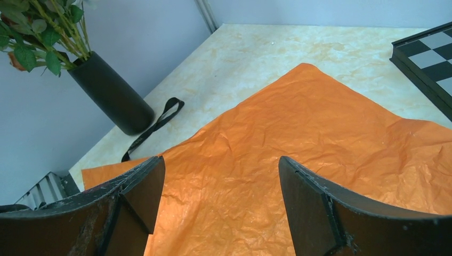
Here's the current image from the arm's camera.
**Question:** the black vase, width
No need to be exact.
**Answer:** 0.09 m

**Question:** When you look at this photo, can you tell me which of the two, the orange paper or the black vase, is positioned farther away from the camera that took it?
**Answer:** the black vase

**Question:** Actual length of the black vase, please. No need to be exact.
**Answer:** 0.22 m

